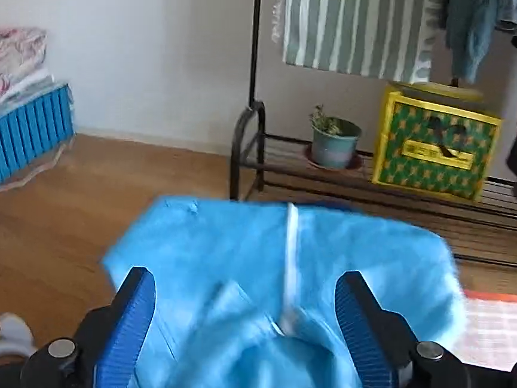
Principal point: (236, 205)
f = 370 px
> Can you work out the 3D position of the potted plant relative to the camera? Please use x right, y up, z backward and give the numbers in inches.
(10.6, 5.7, -40.6)
